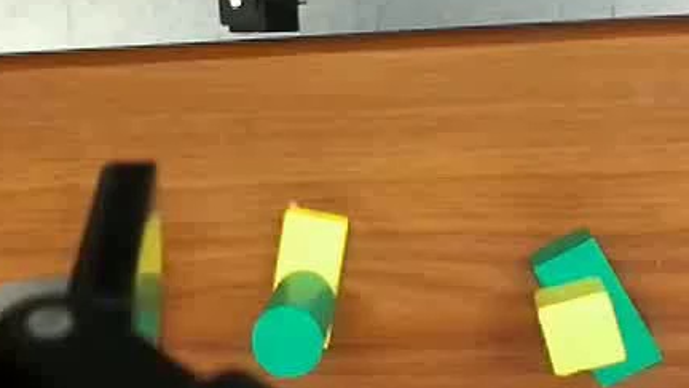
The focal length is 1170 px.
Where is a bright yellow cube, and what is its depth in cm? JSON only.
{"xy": [578, 318], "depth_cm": 48.6}
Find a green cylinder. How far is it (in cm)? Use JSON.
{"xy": [294, 326], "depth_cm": 49.2}
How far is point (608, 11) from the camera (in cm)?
123.4
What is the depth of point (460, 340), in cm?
55.2
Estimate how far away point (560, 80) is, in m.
0.54
